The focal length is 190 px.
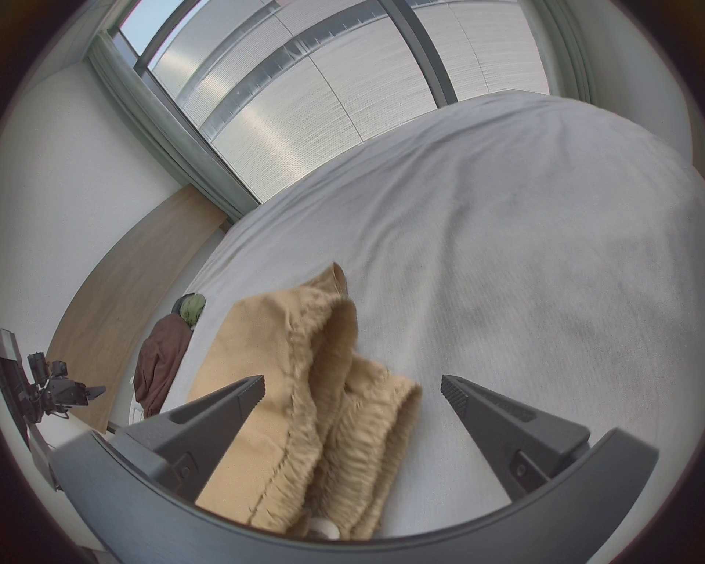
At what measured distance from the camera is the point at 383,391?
3.94 inches

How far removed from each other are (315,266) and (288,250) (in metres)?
0.125

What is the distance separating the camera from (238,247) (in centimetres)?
62.2

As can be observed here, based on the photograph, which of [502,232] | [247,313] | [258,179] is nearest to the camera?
[502,232]

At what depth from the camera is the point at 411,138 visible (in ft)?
1.539

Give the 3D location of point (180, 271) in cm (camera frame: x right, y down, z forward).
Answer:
(-97.2, -6.0, 85.3)

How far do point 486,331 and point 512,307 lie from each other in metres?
0.025

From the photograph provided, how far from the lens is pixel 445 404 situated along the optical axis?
3.68 inches

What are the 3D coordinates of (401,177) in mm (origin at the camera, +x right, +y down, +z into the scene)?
(91, -192, 315)

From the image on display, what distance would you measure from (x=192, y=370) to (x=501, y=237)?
0.528 meters

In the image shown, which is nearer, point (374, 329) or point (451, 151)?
point (374, 329)

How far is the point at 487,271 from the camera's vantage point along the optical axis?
0.419 feet

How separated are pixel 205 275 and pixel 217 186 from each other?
74.4cm

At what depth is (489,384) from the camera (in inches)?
3.37

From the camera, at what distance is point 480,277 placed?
12.9 cm

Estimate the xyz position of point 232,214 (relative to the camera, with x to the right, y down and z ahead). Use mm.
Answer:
(-862, -491, 1202)

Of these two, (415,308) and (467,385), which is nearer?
(467,385)

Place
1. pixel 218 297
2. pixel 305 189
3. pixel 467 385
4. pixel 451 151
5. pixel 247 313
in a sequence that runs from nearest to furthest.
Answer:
pixel 467 385
pixel 247 313
pixel 451 151
pixel 218 297
pixel 305 189

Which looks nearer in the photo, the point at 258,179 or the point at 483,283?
the point at 483,283

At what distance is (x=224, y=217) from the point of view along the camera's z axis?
1.197 meters

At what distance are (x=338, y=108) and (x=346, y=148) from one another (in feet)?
0.801

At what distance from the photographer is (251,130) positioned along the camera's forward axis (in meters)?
0.908

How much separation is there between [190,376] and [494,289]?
0.495 m
